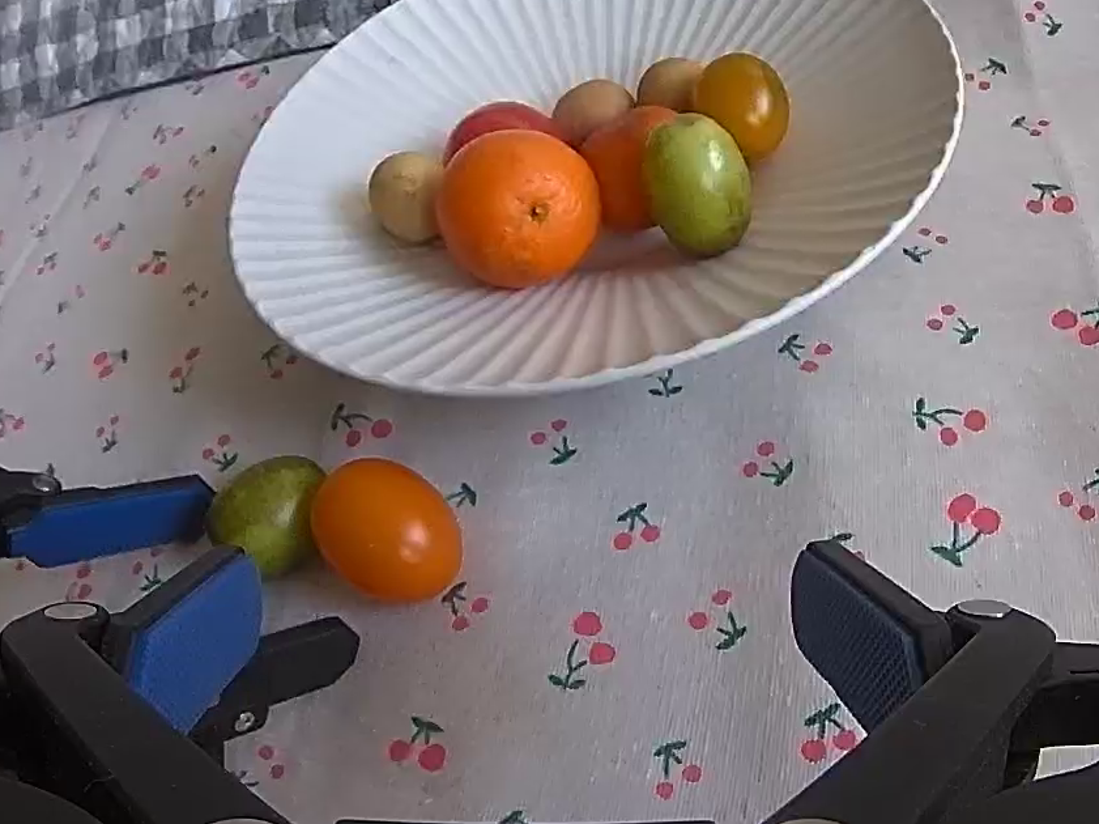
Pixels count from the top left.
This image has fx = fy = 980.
Q: Toward the orange tomato at (384,526): must the green fruit at (697,178) shift left or right in the frame?
A: left
Q: Can you tell me if the orange tomato at (384,526) is narrow enough for a gripper that opens to 0.61 inches? Reply YES or NO.
A: NO.
Q: Is the orange tomato at (384,526) at a larger or smaller distance from the camera than the ribbed white plate at (544,18)? Say farther or closer.
A: closer
